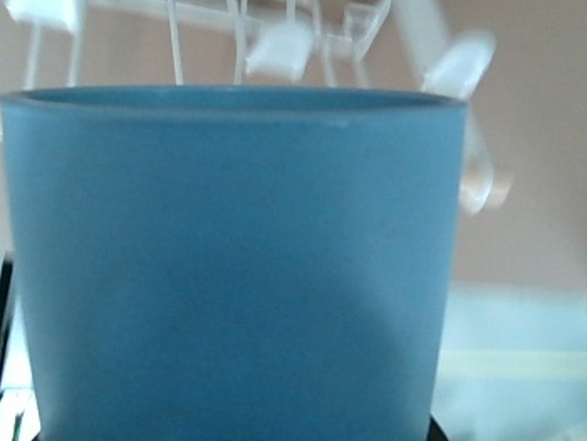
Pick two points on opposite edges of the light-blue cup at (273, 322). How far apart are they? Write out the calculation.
True size ~ 6.4 cm
Edge pixels: (24, 322), (443, 322)
Size in pixels = 443 - 24 = 419 px
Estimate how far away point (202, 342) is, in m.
0.084
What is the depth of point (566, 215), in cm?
66.0
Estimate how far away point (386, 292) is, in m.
0.090
